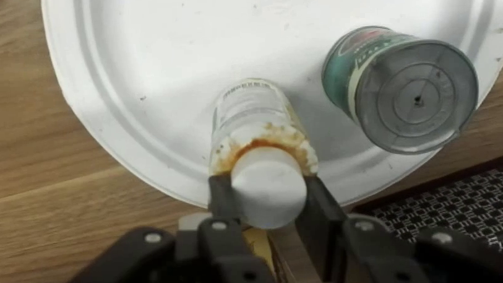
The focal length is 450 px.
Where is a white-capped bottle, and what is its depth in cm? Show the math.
Location: (268, 191)
Edge pixels: (220, 174), (304, 132)
Size in the image = √((304 - 220)² + (174 - 132)²) = 94 px
True size ≈ 3.5 cm
Depth = focal length × true size / size in the image = 450 × 3.5 / 94 = 16.8 cm
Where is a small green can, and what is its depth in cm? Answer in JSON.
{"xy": [417, 95], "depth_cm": 17.1}
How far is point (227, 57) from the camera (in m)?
0.234
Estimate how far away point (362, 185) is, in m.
0.245
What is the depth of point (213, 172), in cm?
17.5
